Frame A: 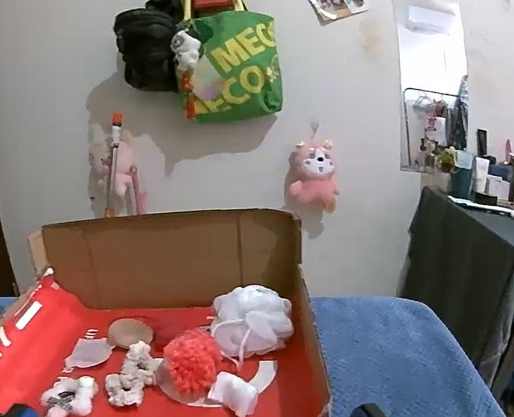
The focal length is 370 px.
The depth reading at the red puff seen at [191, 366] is 1 ft.
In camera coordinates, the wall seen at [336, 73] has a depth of 4 ft.
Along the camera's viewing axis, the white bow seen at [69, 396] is 1 ft out.
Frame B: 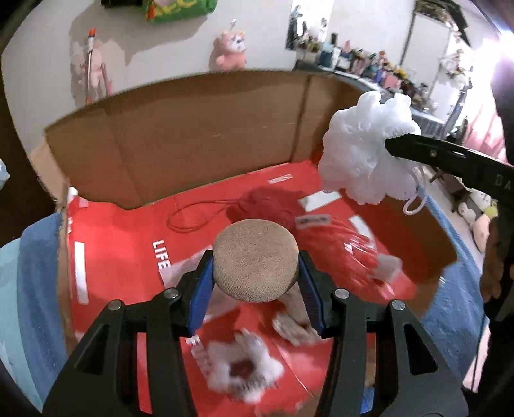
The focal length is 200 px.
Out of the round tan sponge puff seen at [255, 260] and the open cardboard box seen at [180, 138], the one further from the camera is the open cardboard box.
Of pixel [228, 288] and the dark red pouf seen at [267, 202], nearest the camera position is pixel [228, 288].
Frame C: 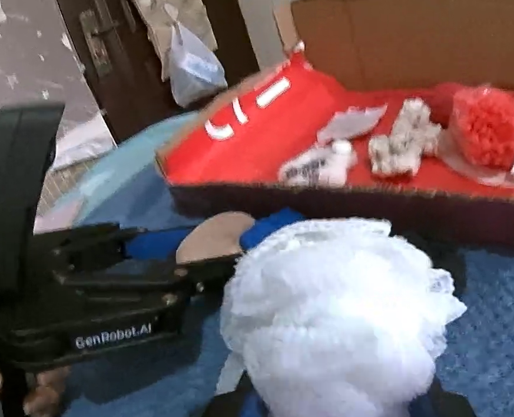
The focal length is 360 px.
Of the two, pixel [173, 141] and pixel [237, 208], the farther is pixel [173, 141].
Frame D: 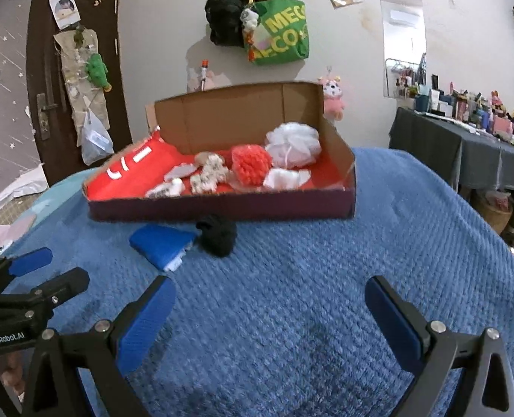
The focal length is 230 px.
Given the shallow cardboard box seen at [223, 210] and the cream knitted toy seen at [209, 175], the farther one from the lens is the cream knitted toy.
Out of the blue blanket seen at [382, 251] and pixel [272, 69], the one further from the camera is pixel [272, 69].
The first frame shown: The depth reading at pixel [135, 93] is 4 ft.
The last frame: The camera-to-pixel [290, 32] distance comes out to 3 ft.
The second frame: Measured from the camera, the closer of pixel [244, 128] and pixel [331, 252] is pixel [331, 252].
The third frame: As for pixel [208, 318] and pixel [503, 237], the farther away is pixel [208, 318].
